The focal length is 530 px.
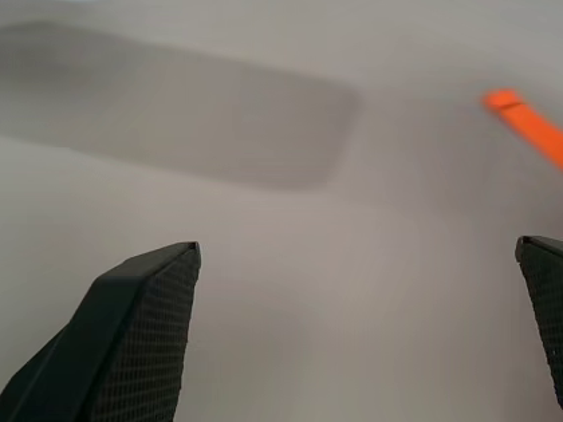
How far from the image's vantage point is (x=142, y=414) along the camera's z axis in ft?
0.238

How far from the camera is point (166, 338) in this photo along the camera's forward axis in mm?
84

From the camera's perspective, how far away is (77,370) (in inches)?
2.46

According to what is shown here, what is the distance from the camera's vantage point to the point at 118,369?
0.213ft

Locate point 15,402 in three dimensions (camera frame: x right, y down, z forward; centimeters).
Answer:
(-3.0, 2.1, 6.1)

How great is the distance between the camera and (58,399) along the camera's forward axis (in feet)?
0.194

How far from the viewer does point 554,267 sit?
85 millimetres

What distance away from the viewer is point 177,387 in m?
0.091

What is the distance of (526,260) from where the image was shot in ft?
0.320

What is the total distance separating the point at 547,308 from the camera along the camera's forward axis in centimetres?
8.8
